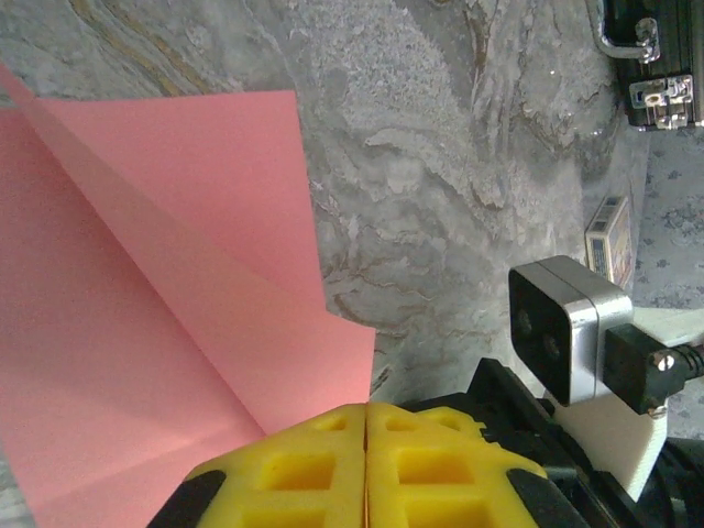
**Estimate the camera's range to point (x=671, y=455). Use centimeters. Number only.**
18.3

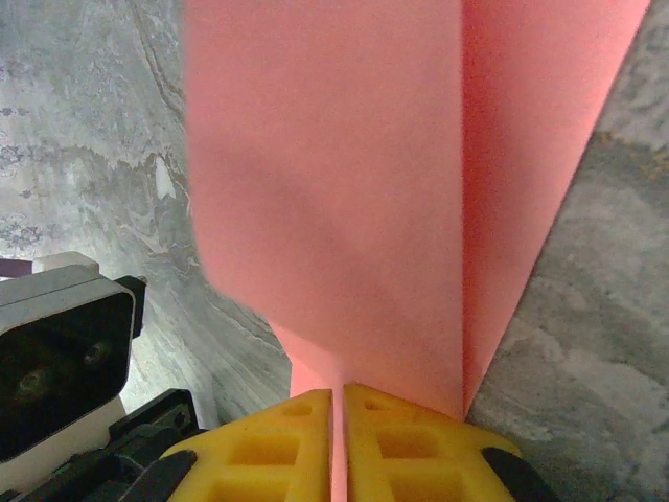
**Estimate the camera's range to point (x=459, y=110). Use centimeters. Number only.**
6.1

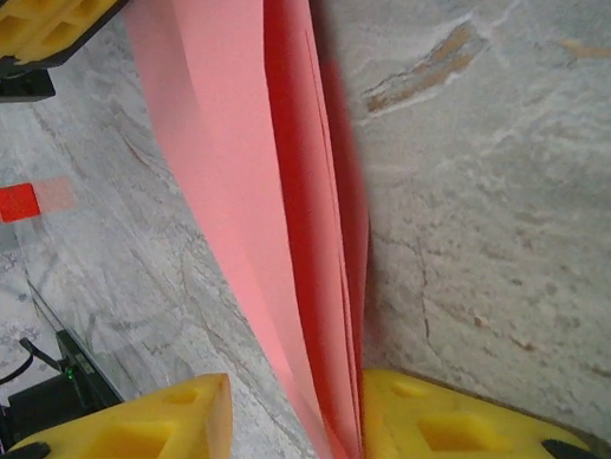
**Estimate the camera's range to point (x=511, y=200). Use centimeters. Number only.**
6.9

